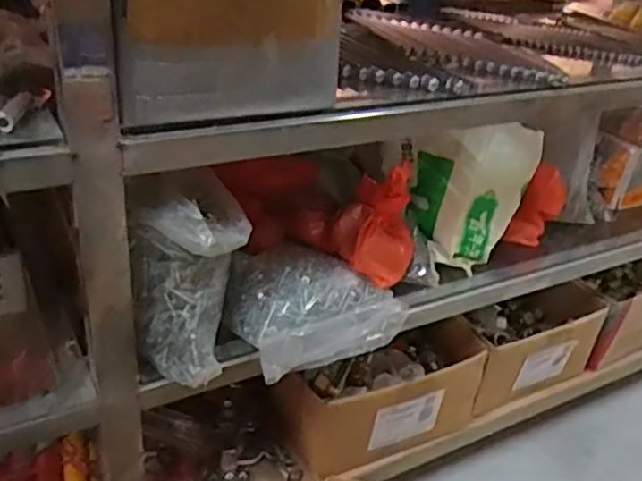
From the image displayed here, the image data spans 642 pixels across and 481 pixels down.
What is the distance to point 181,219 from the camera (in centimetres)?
44.5

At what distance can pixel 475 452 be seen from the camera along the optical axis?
0.893 metres

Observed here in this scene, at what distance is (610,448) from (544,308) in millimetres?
232

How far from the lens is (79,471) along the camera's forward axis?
2.154 feet

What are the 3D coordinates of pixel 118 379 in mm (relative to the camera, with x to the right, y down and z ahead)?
(-155, 107, 496)

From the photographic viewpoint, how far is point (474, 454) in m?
0.892

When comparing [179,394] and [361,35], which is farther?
[361,35]

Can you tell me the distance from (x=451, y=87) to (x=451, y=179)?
0.518 feet

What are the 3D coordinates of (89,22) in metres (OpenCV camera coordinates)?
(-0.123, -0.116, 0.345)

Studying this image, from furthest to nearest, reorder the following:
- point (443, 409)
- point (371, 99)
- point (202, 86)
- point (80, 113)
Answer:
point (443, 409) > point (371, 99) > point (202, 86) > point (80, 113)

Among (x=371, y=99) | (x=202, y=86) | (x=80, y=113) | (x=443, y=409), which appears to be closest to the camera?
(x=80, y=113)

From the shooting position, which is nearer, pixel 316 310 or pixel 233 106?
pixel 233 106

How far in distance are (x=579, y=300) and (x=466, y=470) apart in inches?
11.09

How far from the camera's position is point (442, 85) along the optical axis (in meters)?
0.522

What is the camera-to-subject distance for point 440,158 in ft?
2.182

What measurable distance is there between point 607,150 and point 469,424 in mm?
389

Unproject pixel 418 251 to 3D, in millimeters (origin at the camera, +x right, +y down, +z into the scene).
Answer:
(100, 12, 669)

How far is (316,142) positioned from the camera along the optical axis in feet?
1.583

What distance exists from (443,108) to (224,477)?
447 mm

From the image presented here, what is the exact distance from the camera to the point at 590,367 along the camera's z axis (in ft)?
2.999

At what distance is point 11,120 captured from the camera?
379mm

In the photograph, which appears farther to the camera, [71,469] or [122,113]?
[71,469]

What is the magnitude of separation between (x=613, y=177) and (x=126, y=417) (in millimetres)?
644
